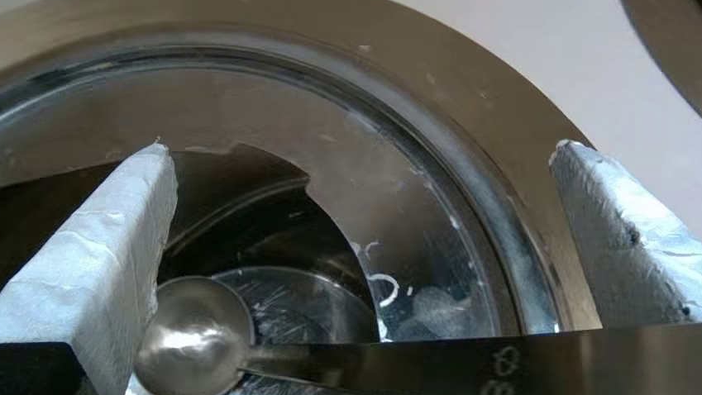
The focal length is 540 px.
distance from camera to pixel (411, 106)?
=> About 19.0 cm
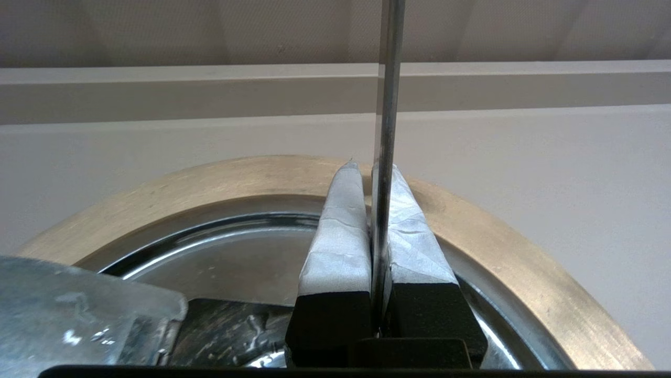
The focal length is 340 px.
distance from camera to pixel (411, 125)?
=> About 23.8 cm
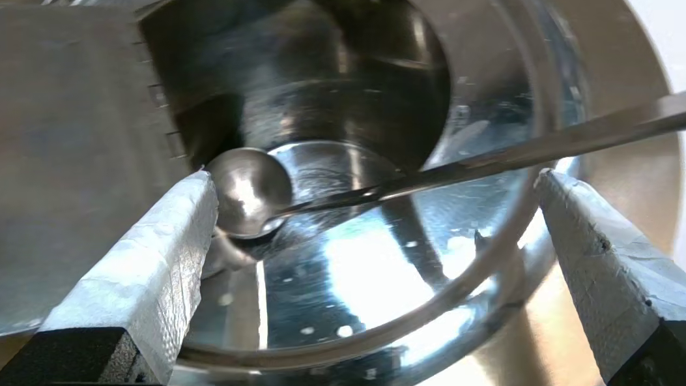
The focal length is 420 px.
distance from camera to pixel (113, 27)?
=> About 17.8 cm
